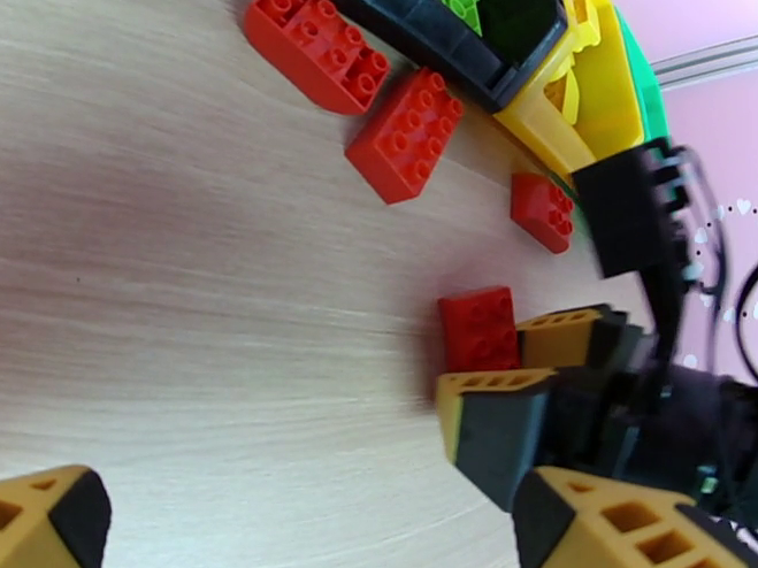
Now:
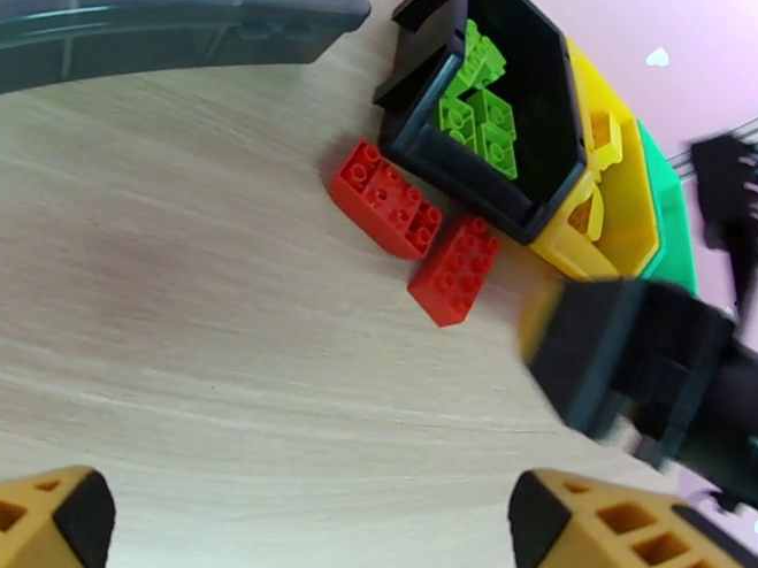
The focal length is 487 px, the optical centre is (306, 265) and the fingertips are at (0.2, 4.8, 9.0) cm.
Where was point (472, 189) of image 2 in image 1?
[428, 37]
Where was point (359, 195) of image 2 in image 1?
[281, 30]
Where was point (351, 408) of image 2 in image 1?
[270, 307]
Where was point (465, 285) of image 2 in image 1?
[420, 151]
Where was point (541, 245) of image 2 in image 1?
[511, 116]
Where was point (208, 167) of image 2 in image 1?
[88, 1]
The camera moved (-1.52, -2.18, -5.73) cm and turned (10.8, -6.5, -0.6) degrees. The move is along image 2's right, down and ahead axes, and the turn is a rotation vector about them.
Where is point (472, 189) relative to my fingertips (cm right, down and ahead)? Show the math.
In image 1: (428, 37)
Lens distortion: too large to triangulate
Depth by eye ≈ 26.0 cm
Right of the camera ≈ 9.3 cm
Down from the camera ≈ -4.3 cm
From the fingertips = (right, down, depth) - fingertips = (9.3, -4.3, 26.0) - (0.2, 4.8, 9.0) = (9.1, -9.1, 17.0) cm
Between the fingers? no
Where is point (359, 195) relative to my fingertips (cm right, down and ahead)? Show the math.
In image 1: (281, 30)
Lens distortion: too large to triangulate
Depth by eye ≈ 23.9 cm
Right of the camera = (x - centre x) · depth / focal length = (359 - 306) · 23.9 / 487 = 2.6 cm
Down from the camera = (y - centre y) · depth / focal length = (195 - 265) · 23.9 / 487 = -3.4 cm
From the fingertips = (right, down, depth) - fingertips = (2.6, -3.4, 23.9) - (0.2, 4.8, 9.0) = (2.4, -8.2, 14.9) cm
Between the fingers? no
